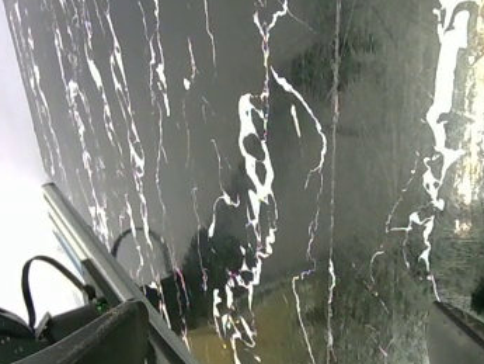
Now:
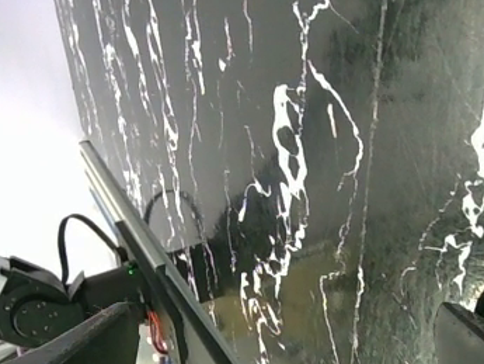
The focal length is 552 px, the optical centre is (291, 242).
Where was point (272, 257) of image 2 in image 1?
[244, 268]
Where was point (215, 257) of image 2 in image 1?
[186, 280]
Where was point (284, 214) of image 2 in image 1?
[253, 221]
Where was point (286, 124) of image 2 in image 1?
[252, 131]
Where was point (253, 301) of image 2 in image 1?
[226, 317]
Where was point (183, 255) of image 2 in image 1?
[153, 283]
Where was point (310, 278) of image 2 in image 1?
[282, 283]
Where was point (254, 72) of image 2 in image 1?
[218, 86]
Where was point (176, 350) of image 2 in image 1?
out of view
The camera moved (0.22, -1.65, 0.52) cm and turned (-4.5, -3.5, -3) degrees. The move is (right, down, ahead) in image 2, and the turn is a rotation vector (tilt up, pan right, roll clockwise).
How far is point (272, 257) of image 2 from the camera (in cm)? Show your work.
In image 1: (244, 268)
Lens distortion: small
With the camera's turn undone = (244, 268) rotated by (4.5, 3.5, 3) degrees = (278, 223)
Disparity in y = 223 - 257 = -34 px
Pixels from centre = 223 - 242 = -19 px
Depth = (focal length · move down - pixels from centre · move ahead) / disparity = (552 · (-1.65) - (-19) · 0.52) / (-34) = (-910.8 - (-9.88)) / (-34) = -900.92 / (-34) = 26.5 cm
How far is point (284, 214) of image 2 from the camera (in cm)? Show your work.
In image 1: (253, 221)
Lens distortion: small
With the camera's turn undone = (253, 221) rotated by (4.5, 3.5, 3) degrees = (289, 176)
Disparity in y = 176 - 214 = -38 px
Pixels from centre = 176 - 242 = -66 px
Depth = (focal length · move down - pixels from centre · move ahead) / disparity = (552 · (-1.65) - (-66) · 0.52) / (-38) = (-910.8 - (-34.32)) / (-38) = -876.48 / (-38) = 23.1 cm
